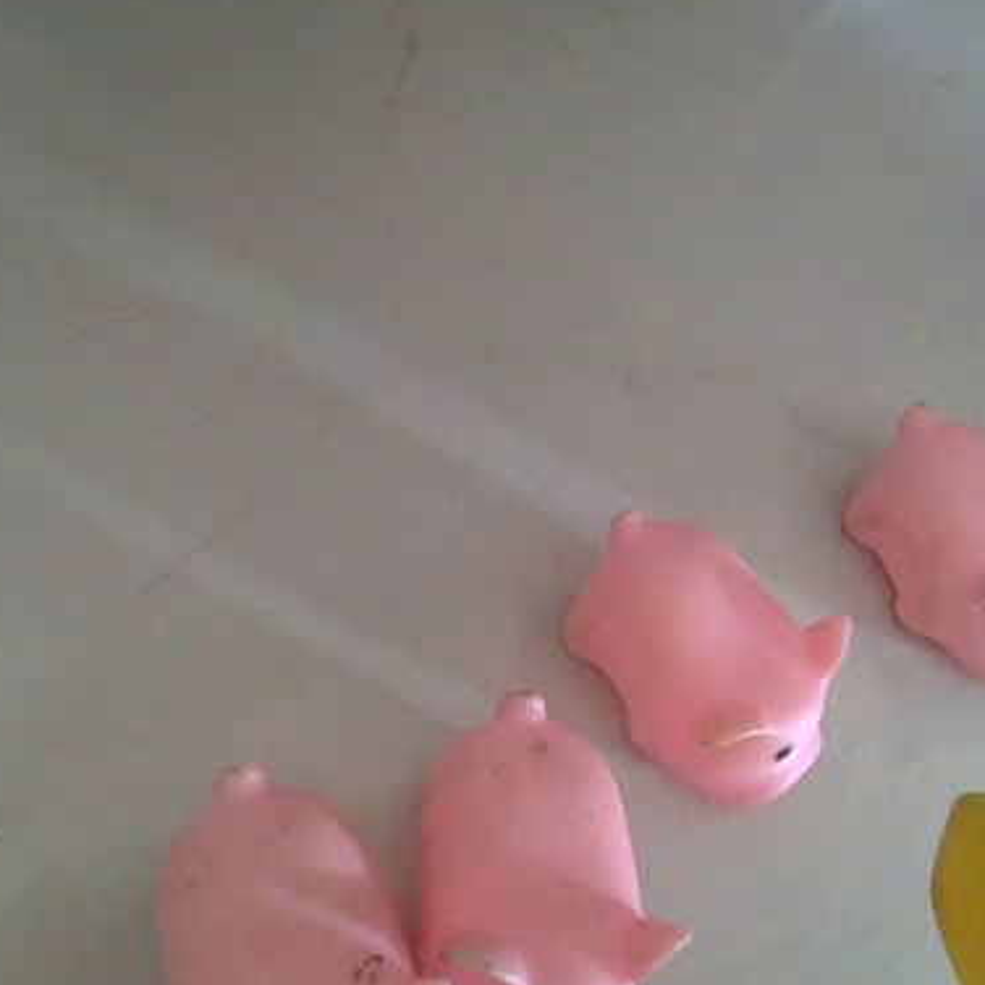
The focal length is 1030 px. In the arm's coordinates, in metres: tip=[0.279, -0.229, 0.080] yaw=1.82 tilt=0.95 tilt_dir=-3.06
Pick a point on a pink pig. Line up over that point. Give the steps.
Pink pig: at (540, 939)
Going straight down, the gripper lands at: (364, 893)
Error right in the picture ≈ 0.023 m
Error up in the picture ≈ -0.005 m
Picture right, in the arm's axes = (cos(yaw), sin(yaw)) = (cos(1.82), sin(1.82)) = (-0.247, 0.969)
Picture up, in the arm's axes = (-sin(yaw), cos(yaw)) = (-0.969, -0.247)
Move = error right · picture right + error up · picture up = 0.023 · (-0.247, 0.969) + (-0.005) · (-0.969, -0.247) = (-0.001, 0.024) m
Goal = tip + move = (0.279, -0.229) + (-0.001, 0.024) = (0.278, -0.205) m
Distance to move = √((-0.001)² + 0.024²) = 0.024 m
Already lined up (within 0.02 m)? 0.024 ≥ 0.02, so no
